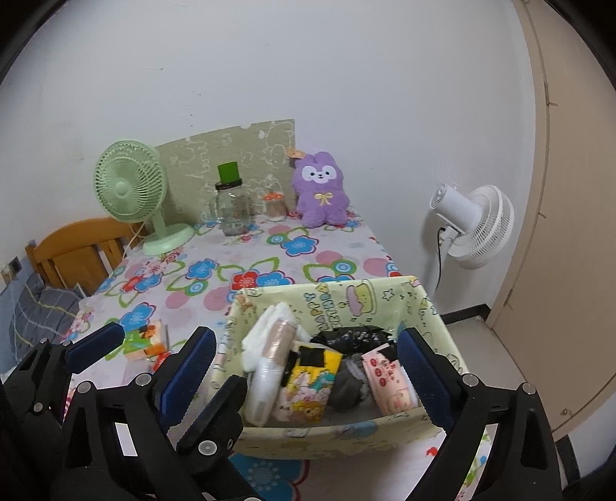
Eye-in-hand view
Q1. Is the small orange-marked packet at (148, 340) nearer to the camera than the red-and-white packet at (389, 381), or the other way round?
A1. red-and-white packet

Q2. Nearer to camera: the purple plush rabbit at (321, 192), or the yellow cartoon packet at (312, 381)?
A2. yellow cartoon packet

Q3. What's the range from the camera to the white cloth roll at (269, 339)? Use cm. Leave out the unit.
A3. 18.0

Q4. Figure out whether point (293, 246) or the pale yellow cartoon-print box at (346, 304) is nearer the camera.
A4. pale yellow cartoon-print box at (346, 304)

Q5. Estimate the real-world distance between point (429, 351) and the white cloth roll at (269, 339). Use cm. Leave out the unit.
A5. 12.7

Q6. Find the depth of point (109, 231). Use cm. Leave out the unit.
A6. 63.8

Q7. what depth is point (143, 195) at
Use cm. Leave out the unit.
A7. 43.9

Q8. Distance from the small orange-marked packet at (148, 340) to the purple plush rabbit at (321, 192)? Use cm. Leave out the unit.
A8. 49.3

